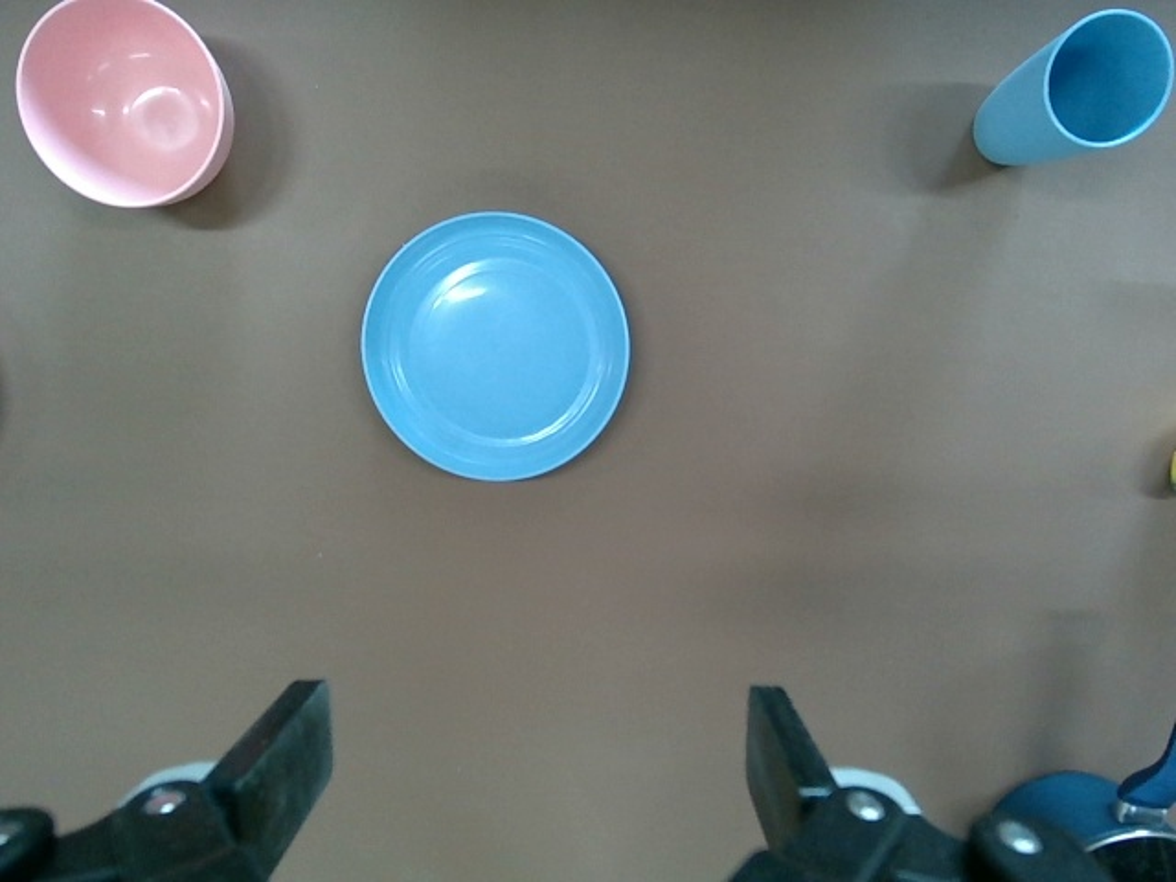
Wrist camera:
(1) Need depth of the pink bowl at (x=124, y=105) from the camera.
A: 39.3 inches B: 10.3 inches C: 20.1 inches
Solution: C: 20.1 inches
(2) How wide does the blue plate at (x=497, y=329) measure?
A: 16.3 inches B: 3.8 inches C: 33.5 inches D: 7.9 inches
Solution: D: 7.9 inches
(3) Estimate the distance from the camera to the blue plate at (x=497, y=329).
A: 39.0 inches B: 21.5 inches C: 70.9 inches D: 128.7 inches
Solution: B: 21.5 inches
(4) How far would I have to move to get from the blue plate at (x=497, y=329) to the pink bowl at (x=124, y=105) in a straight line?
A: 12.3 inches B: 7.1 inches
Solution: A: 12.3 inches
